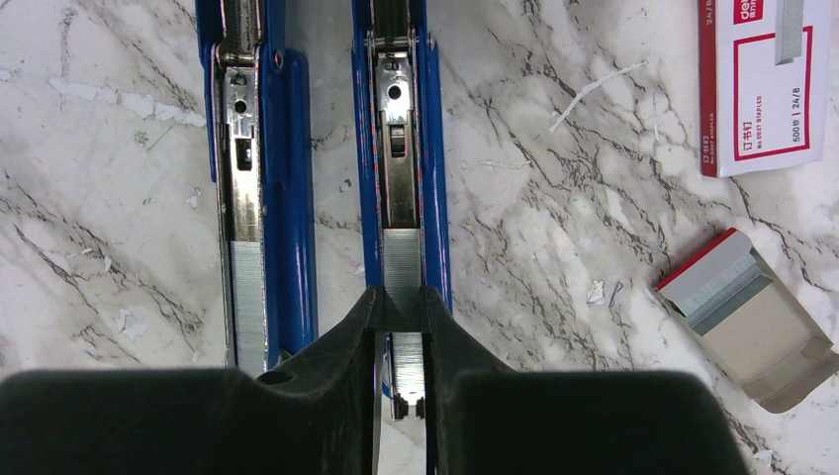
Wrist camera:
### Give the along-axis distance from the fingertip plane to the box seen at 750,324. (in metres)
0.009

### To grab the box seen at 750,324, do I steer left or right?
right

